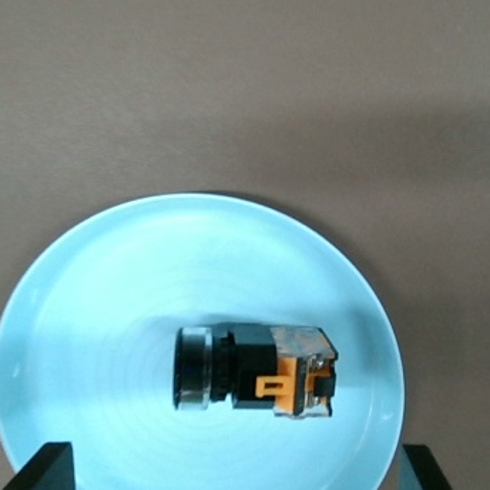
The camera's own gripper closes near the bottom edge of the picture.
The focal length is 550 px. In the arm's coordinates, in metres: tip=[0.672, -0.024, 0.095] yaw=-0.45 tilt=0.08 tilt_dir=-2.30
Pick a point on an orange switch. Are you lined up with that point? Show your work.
Orange switch: at (269, 373)
Spot straight below the gripper: (248, 396)
Gap right in the picture ≈ 0.009 m
Gap up in the picture ≈ 0.010 m
Picture right, in the arm's axes = (cos(yaw), sin(yaw)) = (cos(-0.45), sin(-0.45)) = (0.900, -0.435)
Picture up, in the arm's axes = (-sin(yaw), cos(yaw)) = (0.435, 0.900)
Move = gap right * picture right + gap up * picture up = 0.009 * (0.900, -0.435) + 0.010 * (0.435, 0.900) = (0.012, 0.005) m
Goal = tip + move = (0.672, -0.024) + (0.012, 0.005) = (0.684, -0.019) m
Distance to move = sqrt(0.012^2 + 0.005^2) = 0.013 m
Lined up (within 0.02 m)? 0.013 < 0.02, so yes
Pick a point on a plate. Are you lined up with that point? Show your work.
Plate: at (110, 316)
Spot straight below the gripper: (248, 396)
Gap right in the picture ≈ -0.065 m
Gap up in the picture ≈ 0.025 m
Picture right, in the arm's axes = (cos(yaw), sin(yaw)) = (cos(-0.45), sin(-0.45)) = (0.900, -0.435)
Picture up, in the arm's axes = (-sin(yaw), cos(yaw)) = (0.435, 0.900)
Move = gap right * picture right + gap up * picture up = -0.065 * (0.900, -0.435) + 0.025 * (0.435, 0.900) = (-0.048, 0.051) m
Goal = tip + move = (0.672, -0.024) + (-0.048, 0.051) = (0.624, 0.027) m
Distance to move = sqrt((-0.048)^2 + 0.051^2) = 0.070 m
Lined up (within 0.02 m)? 0.070 >= 0.02, so no
